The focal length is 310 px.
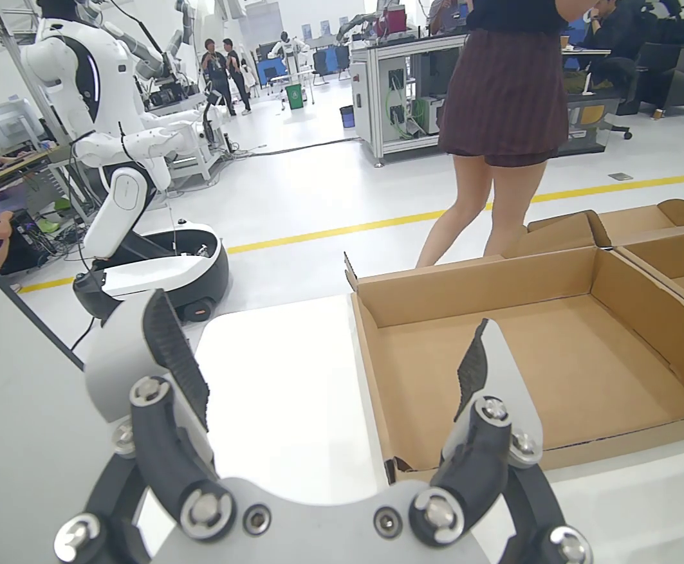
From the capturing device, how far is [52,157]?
2.787m

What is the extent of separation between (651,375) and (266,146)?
174.72 inches

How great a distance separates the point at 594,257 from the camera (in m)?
0.398

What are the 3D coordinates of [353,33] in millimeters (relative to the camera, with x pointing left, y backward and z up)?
(-128, -3525, 2768)

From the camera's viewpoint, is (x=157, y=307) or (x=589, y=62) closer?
(x=157, y=307)

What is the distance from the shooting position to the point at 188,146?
1054 mm

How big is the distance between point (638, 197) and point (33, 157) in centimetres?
489.8

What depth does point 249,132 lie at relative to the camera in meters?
4.683

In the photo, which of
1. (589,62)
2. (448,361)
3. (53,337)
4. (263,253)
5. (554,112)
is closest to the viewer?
(448,361)

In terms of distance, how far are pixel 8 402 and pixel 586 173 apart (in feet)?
10.141

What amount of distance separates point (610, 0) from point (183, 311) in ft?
12.298

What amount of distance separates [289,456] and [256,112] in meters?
6.227

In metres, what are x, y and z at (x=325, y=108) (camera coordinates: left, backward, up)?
(0.260, -5.081, 2.781)

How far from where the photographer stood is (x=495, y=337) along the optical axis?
0.110 metres

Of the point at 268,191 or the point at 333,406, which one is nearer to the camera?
the point at 333,406

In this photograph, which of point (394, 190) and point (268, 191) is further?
point (268, 191)

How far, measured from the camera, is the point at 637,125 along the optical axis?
9.863ft

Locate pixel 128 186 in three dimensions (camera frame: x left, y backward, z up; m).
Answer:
(0.898, -1.243, 0.407)

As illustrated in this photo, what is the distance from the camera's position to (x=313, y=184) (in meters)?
2.832

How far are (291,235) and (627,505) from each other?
2094 mm

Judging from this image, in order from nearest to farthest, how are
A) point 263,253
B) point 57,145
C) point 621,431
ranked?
point 621,431, point 263,253, point 57,145

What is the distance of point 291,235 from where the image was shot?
217.0 centimetres

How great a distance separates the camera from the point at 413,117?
2.995 meters
